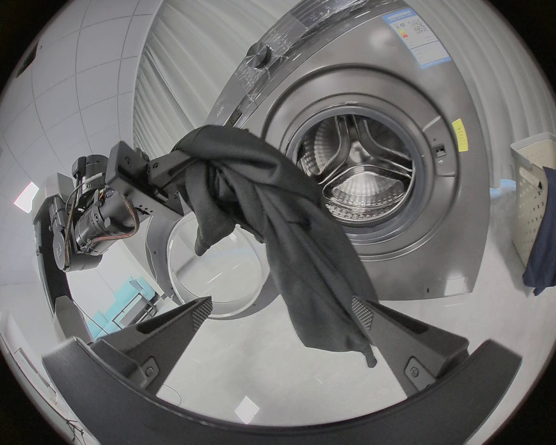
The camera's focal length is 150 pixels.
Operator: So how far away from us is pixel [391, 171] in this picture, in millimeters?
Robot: Approx. 459 millimeters
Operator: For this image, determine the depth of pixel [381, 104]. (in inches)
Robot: Approx. 7 inches
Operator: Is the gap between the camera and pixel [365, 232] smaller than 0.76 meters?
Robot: Yes
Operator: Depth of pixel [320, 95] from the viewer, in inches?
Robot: Approx. 9 inches
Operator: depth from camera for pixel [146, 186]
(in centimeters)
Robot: Approx. 12 centimeters
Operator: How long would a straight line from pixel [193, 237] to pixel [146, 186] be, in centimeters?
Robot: Approx. 26 centimeters
